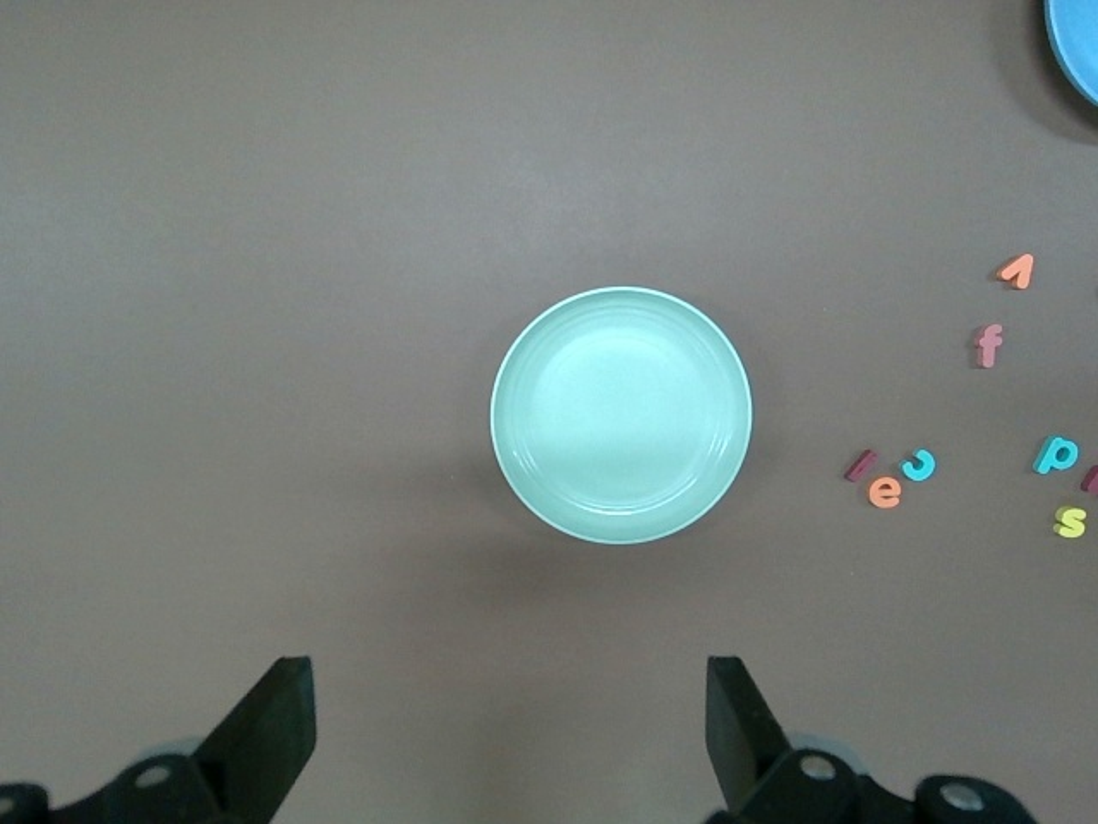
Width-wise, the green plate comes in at 19.7 centimeters.
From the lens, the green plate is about 52.0 centimeters away.
